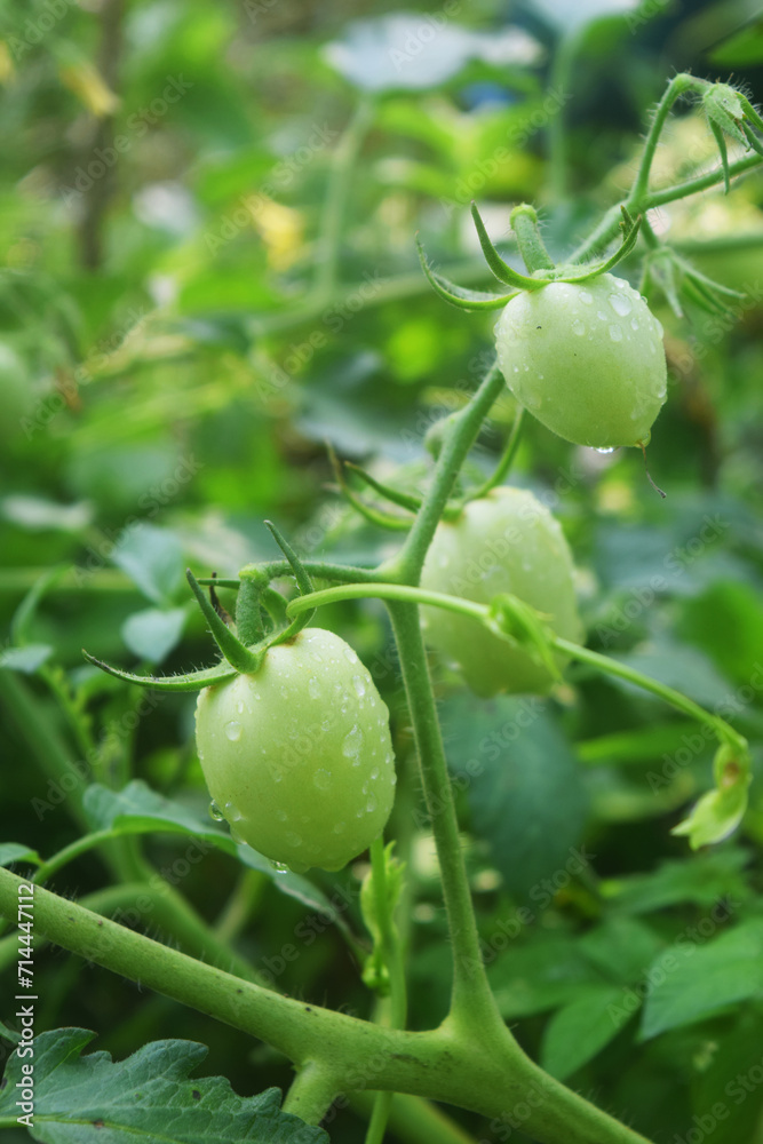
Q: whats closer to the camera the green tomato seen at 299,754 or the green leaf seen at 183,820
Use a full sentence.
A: Between the green tomato seen at 299,754 and the green leaf seen at 183,820, the one that comes first in depth is the green tomato.
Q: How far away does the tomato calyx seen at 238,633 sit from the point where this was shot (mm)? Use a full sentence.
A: The distance from the camera to the tomato calyx seen at 238,633 is 300 mm.
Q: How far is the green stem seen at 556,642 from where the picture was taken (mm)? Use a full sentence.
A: The green stem seen at 556,642 appears at a camera distance of 299 mm.
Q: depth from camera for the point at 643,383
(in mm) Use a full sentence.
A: From the lens, the point at 643,383 is about 294 mm away.
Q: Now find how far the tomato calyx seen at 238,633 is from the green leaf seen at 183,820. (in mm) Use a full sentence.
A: In the real scene, the green leaf seen at 183,820 and the tomato calyx seen at 238,633 are separated by 63 mm, point to point.
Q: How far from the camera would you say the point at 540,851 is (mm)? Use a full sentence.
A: The camera is separated from the point at 540,851 by 442 mm.
